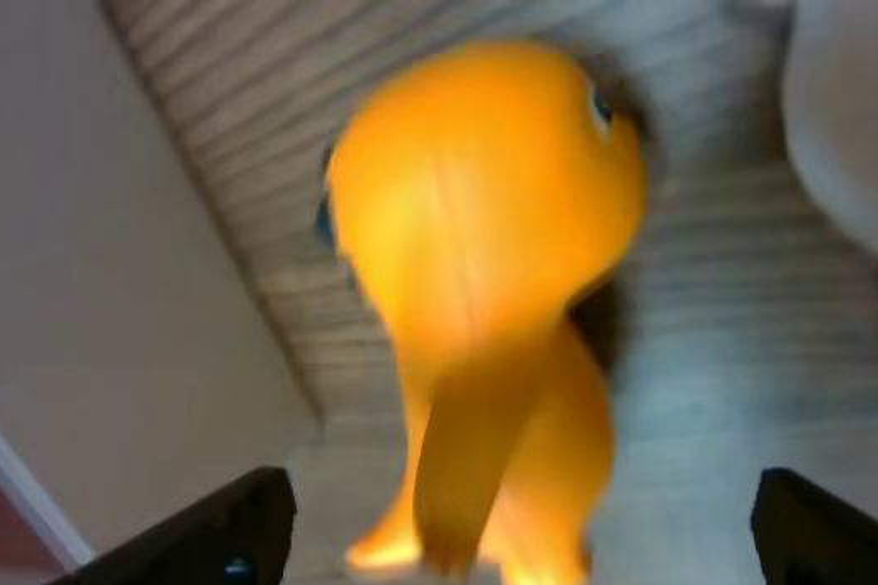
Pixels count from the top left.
lateral and vertical end effector move to the orange dinosaur toy at [483, 173]: left by 0.6cm, then up by 5.0cm
jaw tips to the orange dinosaur toy at [483, 173] forward along the approach axis: 3.3cm
